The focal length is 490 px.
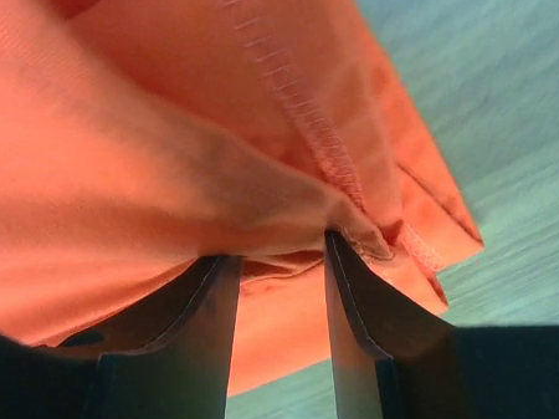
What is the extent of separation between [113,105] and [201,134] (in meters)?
0.02

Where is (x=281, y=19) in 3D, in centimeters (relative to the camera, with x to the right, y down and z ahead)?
(0.0, -4.1, 10.2)

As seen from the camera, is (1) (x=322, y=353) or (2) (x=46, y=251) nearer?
(2) (x=46, y=251)

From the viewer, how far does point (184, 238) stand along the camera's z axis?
14.2cm

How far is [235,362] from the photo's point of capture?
0.20m

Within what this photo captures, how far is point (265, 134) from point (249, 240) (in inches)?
1.43

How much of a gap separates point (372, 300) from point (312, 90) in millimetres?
51

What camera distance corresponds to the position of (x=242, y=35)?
0.10 m

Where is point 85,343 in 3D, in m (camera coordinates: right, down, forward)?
(-0.028, 0.019, 0.071)

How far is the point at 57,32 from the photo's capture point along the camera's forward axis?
9.8 cm

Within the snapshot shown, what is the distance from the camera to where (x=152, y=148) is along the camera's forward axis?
4.73 inches

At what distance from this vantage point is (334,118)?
0.12 meters

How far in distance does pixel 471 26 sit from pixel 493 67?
0.049 ft

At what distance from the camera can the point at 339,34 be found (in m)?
0.10

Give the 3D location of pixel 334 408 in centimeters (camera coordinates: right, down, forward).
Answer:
(3.1, 11.0, 27.7)

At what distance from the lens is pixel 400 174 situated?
0.14 metres

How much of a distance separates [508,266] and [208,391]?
13.9 centimetres

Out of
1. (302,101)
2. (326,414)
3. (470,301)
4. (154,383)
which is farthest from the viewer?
(326,414)

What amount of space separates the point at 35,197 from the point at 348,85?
3.39 inches

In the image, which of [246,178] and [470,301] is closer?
[246,178]

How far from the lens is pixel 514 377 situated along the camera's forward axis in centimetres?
3.2

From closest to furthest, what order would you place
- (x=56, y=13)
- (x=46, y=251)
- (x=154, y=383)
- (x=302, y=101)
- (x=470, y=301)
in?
(x=154, y=383), (x=56, y=13), (x=302, y=101), (x=46, y=251), (x=470, y=301)

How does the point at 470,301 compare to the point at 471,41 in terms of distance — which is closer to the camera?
the point at 471,41
